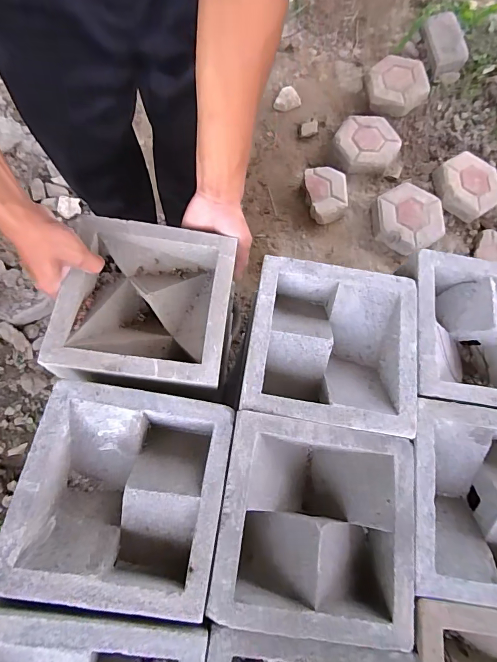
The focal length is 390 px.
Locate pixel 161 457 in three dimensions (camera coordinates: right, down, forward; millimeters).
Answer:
(-97, 142, 438)

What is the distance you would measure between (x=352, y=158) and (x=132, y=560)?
121.2 cm

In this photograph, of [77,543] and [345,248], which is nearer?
[77,543]

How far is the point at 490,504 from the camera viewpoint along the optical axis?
1.461ft

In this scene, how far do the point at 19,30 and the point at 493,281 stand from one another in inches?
25.79

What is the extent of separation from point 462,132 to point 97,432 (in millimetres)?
1476

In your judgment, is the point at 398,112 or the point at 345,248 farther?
the point at 398,112

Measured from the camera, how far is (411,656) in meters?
0.37

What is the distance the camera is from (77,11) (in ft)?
1.45

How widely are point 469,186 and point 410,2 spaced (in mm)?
739

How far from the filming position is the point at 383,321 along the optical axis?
0.51 m

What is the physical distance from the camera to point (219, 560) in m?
0.38

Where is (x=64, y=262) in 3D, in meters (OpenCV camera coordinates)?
(-0.210, -0.079, 0.449)

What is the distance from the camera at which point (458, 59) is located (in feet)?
4.37

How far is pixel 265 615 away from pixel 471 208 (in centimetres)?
124.8

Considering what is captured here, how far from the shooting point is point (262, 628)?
36.2 cm

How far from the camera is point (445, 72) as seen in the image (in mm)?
1339

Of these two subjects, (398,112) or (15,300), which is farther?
(398,112)

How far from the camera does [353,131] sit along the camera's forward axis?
4.150ft

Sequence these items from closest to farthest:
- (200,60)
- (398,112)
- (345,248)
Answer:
(200,60) → (345,248) → (398,112)

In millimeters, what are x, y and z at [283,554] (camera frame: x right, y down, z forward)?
(36, 233, 407)

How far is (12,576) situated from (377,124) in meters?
1.42

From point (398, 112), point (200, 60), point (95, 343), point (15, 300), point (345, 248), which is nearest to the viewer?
point (200, 60)
